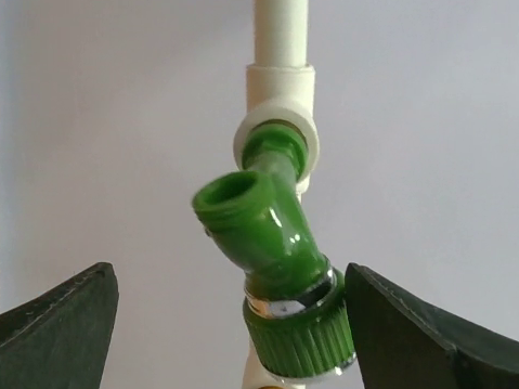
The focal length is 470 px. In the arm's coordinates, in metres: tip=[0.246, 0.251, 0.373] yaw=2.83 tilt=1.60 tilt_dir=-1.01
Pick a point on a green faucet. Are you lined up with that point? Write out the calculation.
Green faucet: pixel (273, 245)
Spot straight below the gripper: (216, 275)
Error right in the picture ≈ -0.011 m, ignoring height (the point only appears right of the landing spot because of the viewpoint)
Error up in the picture ≈ -0.026 m, ignoring height (the point only appears above the landing spot because of the viewpoint)
Picture right, in the arm's axes = (cos(yaw), sin(yaw)) = (cos(2.83), sin(2.83)) = (-0.952, 0.307)
Picture up, in the arm's axes = (-sin(yaw), cos(yaw)) = (-0.307, -0.952)
Move = error right × picture right + error up × picture up = -0.011 × (-0.952, 0.307) + (-0.026) × (-0.307, -0.952) = (0.018, 0.021) m
Target = tip + move = (0.246, 0.251) + (0.018, 0.021) = (0.264, 0.272) m
Length of the move = √(0.018² + 0.021²) = 0.028 m
Lined up (within 0.02 m)? 0.028 ≥ 0.02, so no
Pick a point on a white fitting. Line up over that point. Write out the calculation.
White fitting: pixel (279, 89)
Spot straight below the gripper: (216, 275)
Error right in the picture ≈ -0.078 m, ignoring height (the point only appears right of the landing spot because of the viewpoint)
Error up in the picture ≈ 0.072 m
Picture right, in the arm's axes = (cos(yaw), sin(yaw)) = (cos(2.83), sin(2.83)) = (-0.952, 0.307)
Picture up, in the arm's axes = (-sin(yaw), cos(yaw)) = (-0.307, -0.952)
Move = error right × picture right + error up × picture up = -0.078 × (-0.952, 0.307) + 0.072 × (-0.307, -0.952) = (0.052, -0.092) m
Target = tip + move = (0.246, 0.251) + (0.052, -0.092) = (0.298, 0.159) m
Length of the move = √(0.052² + (-0.092)²) = 0.106 m
Lined up before moving (within 0.02 m)? 0.106 ≥ 0.02, so no
